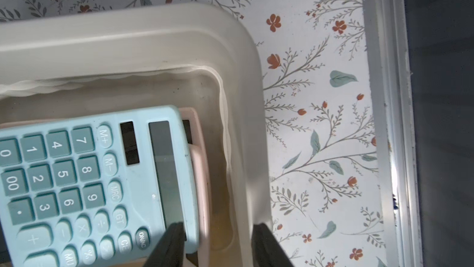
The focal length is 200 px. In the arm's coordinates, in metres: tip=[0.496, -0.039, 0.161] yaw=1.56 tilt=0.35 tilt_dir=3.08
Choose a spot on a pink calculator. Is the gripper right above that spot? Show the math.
Pink calculator: at (204, 179)
Going straight down, the gripper lands at: (219, 147)
Offset right in the picture ≈ -0.013 m
Offset up in the picture ≈ -0.006 m
Picture right, in the arm's axes = (cos(yaw), sin(yaw)) = (cos(1.56), sin(1.56)) = (0.011, 1.000)
Picture up, in the arm's axes = (-sin(yaw), cos(yaw)) = (-1.000, 0.011)
Move = offset right × picture right + offset up × picture up = -0.013 × (0.011, 1.000) + (-0.006) × (-1.000, 0.011) = (0.006, -0.013) m
Target = tip + move = (0.496, -0.039) + (0.006, -0.013) = (0.502, -0.052) m
Distance to move = √(0.006² + (-0.013)²) = 0.014 m
Lined up (within 0.02 m)? 0.014 < 0.02, so yes
